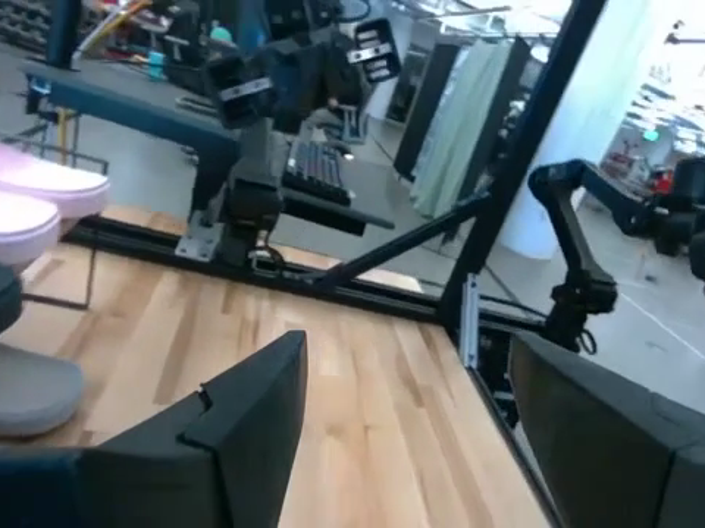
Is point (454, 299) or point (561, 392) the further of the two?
point (454, 299)

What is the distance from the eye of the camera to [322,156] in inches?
50.31

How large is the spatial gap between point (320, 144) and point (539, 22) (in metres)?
3.256

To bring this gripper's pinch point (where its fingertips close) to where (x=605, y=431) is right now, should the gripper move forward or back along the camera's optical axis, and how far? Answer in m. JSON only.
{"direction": "back", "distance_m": 0.040}

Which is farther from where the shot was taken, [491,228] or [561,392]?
[491,228]

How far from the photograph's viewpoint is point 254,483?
7.2cm

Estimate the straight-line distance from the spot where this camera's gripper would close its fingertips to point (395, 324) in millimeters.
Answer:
670

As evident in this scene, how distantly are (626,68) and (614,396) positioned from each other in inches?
158.18

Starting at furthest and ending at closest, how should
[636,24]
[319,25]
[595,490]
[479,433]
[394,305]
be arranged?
1. [636,24]
2. [394,305]
3. [479,433]
4. [319,25]
5. [595,490]

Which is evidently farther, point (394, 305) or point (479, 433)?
point (394, 305)

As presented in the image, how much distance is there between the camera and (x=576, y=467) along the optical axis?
0.254ft

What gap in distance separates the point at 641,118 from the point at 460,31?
1634 millimetres

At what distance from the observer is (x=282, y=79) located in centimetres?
42.9

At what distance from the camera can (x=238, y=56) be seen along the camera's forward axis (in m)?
0.431

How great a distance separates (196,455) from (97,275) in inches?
26.50

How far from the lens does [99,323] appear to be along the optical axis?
1.828 ft

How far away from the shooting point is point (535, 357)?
0.299ft

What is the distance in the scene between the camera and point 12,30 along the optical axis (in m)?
3.264

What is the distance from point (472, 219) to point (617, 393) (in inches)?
27.24

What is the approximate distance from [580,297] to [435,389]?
36.9 cm

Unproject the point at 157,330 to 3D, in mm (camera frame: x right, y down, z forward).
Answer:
(-233, 80, 575)

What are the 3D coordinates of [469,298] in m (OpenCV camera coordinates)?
(0.187, 0.055, 0.758)

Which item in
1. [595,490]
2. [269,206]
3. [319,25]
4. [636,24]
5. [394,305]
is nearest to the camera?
[595,490]

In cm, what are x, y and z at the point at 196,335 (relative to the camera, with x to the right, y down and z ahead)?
(-19.3, 8.8, 59.2)

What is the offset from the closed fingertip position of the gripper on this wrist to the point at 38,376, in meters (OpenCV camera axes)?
(-0.294, 0.081, 0.321)

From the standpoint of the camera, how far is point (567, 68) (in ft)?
2.024

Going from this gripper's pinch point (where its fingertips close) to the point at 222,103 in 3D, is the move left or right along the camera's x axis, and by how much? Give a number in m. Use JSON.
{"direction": "left", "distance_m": 0.132}
